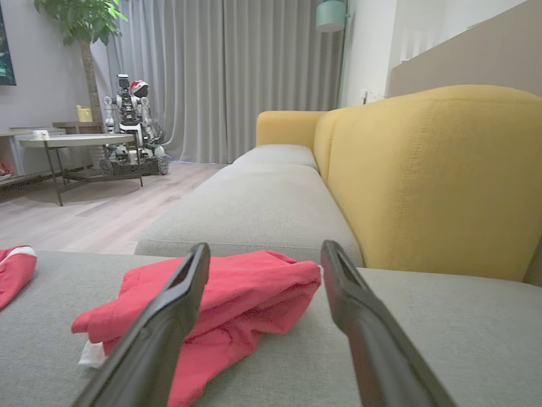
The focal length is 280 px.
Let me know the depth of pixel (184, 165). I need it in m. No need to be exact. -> 3.7 m
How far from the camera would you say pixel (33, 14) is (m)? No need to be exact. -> 2.5 m
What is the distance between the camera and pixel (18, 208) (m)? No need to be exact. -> 1.9 m
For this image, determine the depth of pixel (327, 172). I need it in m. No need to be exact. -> 1.7 m
